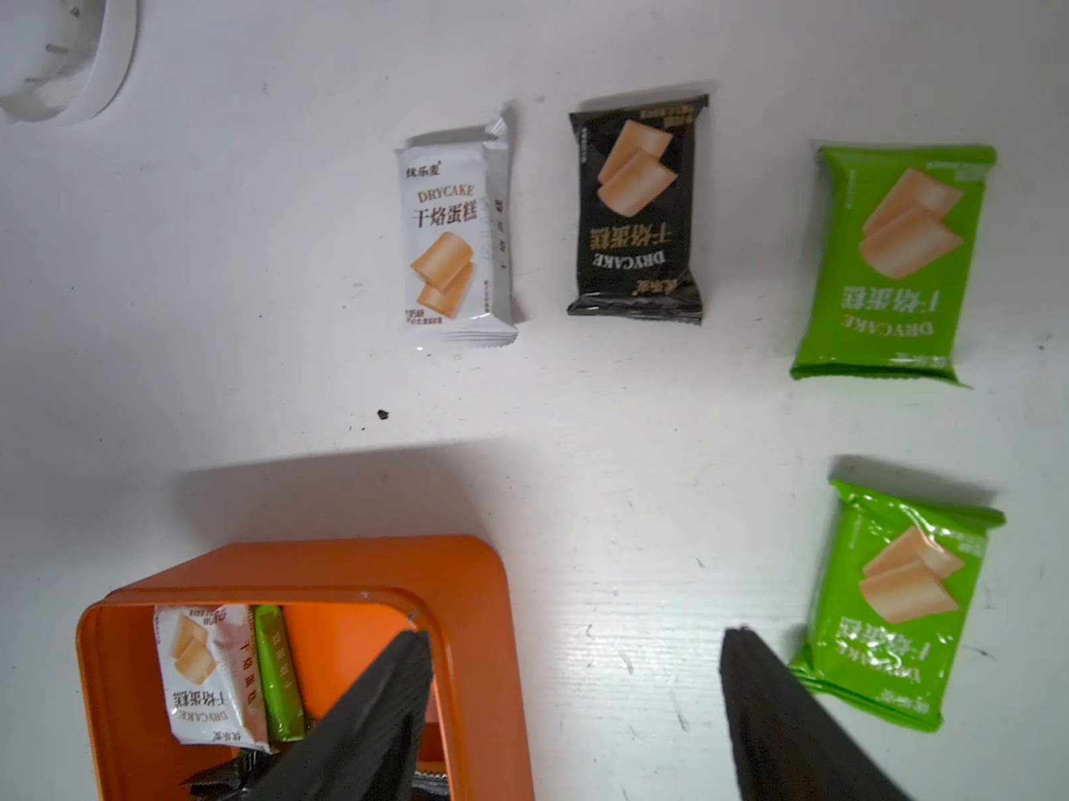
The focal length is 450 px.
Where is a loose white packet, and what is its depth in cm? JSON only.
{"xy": [459, 243], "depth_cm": 19.0}
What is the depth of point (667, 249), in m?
0.169
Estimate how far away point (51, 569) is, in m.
0.287
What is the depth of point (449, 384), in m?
0.211
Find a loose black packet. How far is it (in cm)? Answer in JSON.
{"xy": [637, 212], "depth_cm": 17.1}
